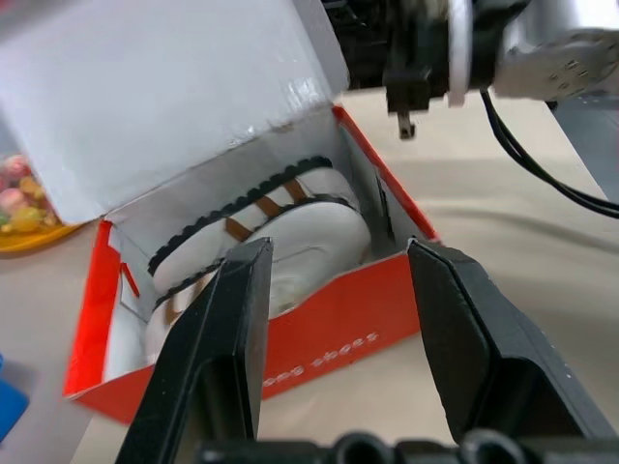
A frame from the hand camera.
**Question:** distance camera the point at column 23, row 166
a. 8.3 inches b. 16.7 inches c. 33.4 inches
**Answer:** b

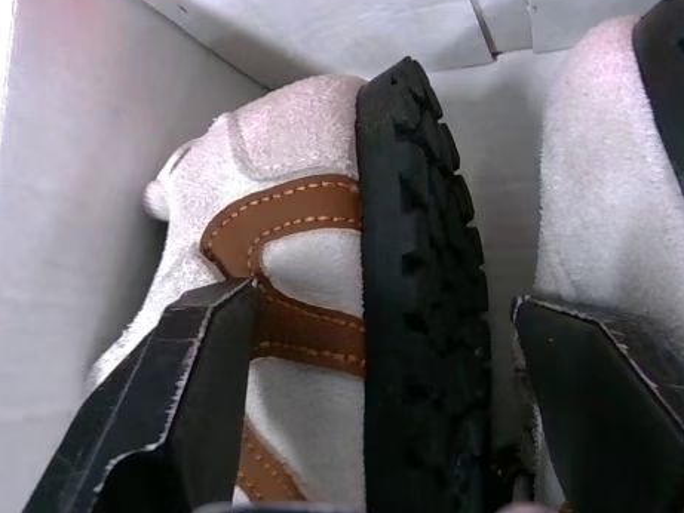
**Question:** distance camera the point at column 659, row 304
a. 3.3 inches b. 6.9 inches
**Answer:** a

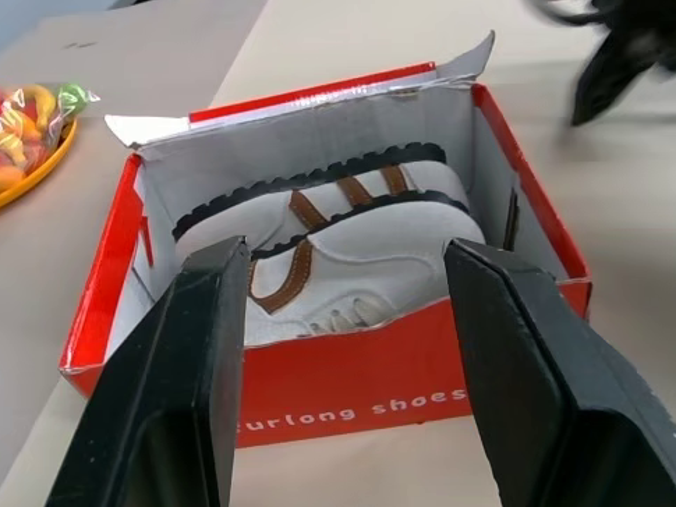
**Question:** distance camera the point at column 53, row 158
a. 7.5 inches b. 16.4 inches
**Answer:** b

